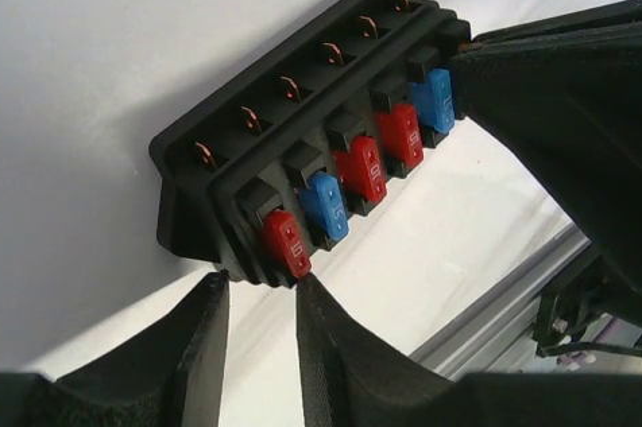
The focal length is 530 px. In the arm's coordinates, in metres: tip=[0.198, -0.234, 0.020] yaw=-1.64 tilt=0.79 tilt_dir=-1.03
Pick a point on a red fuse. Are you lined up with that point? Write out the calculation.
Red fuse: at (362, 174)
Going straight down, the gripper lands at: (211, 257)
Offset right in the picture ≈ 0.024 m
Offset up in the picture ≈ 0.032 m
Picture right, in the arm's axes = (cos(yaw), sin(yaw)) = (cos(-1.64), sin(-1.64)) = (-0.069, -0.998)
Picture up, in the arm's axes = (-sin(yaw), cos(yaw)) = (0.998, -0.069)
Move = offset right × picture right + offset up × picture up = 0.024 × (-0.069, -0.998) + 0.032 × (0.998, -0.069) = (0.030, -0.026) m
Goal = tip + move = (0.198, -0.234) + (0.030, -0.026) = (0.228, -0.260) m
Distance to move = √(0.030² + (-0.026)²) = 0.040 m
Lined up (within 0.02 m)? 0.040 ≥ 0.02, so no
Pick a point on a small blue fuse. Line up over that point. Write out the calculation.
Small blue fuse: at (430, 96)
Going straight down, the gripper lands at: (211, 257)
Offset right in the picture ≈ 0.051 m
Offset up in the picture ≈ 0.048 m
Picture right, in the arm's axes = (cos(yaw), sin(yaw)) = (cos(-1.64), sin(-1.64)) = (-0.069, -0.998)
Picture up, in the arm's axes = (-sin(yaw), cos(yaw)) = (0.998, -0.069)
Move = offset right × picture right + offset up × picture up = 0.051 × (-0.069, -0.998) + 0.048 × (0.998, -0.069) = (0.044, -0.054) m
Goal = tip + move = (0.198, -0.234) + (0.044, -0.054) = (0.242, -0.288) m
Distance to move = √(0.044² + (-0.054)²) = 0.070 m
Lined up before the move (within 0.02 m)? 0.070 ≥ 0.02, so no
